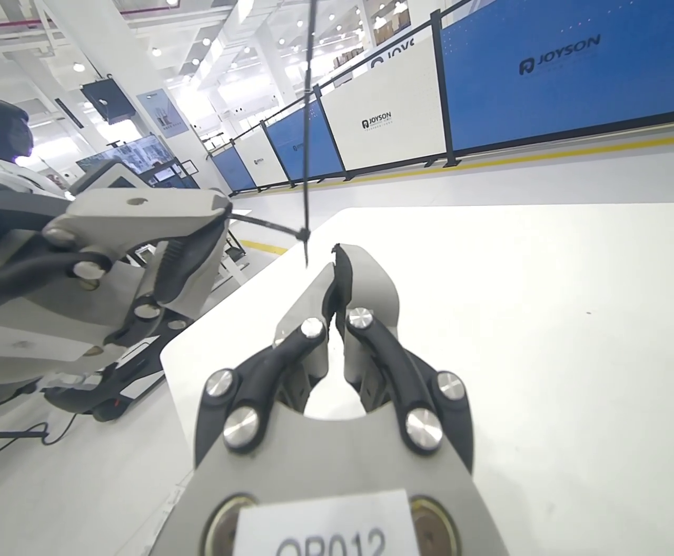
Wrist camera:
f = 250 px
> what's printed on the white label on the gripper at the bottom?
dark letters and numbers ending in 012
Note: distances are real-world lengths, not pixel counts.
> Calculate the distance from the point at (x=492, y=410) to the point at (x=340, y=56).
About 5.60 m.
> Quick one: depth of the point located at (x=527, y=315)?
About 0.26 m.
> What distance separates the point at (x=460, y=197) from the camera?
About 1.80 m.
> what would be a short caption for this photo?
robot grippers over an empty white table
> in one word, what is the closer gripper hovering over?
table
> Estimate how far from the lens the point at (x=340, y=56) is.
About 4.25 m.
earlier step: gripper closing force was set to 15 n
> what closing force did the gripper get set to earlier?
the gripper's closing force was set to 15 n.
